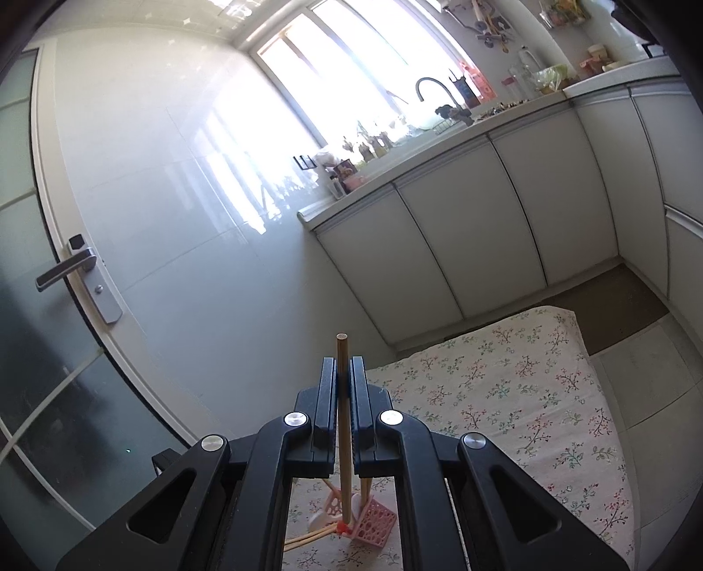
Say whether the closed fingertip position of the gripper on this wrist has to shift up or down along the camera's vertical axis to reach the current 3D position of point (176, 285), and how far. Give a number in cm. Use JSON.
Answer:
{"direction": "up", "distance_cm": 6.6}

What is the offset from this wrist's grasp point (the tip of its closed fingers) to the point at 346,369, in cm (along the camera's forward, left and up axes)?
(-1.1, 0.0, 0.4)

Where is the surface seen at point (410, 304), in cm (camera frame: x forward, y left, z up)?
(115.3, -29.0, -3.1)

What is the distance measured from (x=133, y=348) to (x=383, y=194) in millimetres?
918

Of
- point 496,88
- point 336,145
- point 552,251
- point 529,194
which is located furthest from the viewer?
point 336,145

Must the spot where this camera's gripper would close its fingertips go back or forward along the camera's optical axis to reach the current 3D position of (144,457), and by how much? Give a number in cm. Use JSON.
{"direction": "forward", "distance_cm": 16.8}

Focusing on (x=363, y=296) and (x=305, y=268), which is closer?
(x=305, y=268)

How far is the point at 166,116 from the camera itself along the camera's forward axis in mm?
650

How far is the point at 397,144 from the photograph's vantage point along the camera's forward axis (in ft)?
4.415

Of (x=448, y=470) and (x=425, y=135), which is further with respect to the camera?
(x=425, y=135)

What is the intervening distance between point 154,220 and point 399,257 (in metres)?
0.877

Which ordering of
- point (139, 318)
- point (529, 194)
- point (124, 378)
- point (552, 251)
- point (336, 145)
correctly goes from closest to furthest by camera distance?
point (124, 378)
point (139, 318)
point (529, 194)
point (552, 251)
point (336, 145)

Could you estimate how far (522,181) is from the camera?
73.6cm

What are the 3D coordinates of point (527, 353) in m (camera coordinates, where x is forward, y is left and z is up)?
(0.462, -0.388, -0.118)

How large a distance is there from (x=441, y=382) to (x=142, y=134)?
1.123m

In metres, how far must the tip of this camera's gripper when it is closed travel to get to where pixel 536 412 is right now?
0.430

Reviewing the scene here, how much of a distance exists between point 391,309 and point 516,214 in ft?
2.226

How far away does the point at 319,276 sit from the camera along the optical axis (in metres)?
1.072

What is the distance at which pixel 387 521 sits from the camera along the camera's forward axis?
1.020ft

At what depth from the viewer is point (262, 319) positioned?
0.773 metres

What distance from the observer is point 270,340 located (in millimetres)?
768

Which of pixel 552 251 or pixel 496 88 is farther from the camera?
pixel 496 88

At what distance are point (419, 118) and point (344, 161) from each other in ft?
1.781

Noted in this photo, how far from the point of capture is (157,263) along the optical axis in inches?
21.58

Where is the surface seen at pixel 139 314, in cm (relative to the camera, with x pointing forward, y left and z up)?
(47.4, 45.5, -3.9)

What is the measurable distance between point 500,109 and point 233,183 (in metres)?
1.072

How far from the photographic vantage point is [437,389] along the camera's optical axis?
553mm
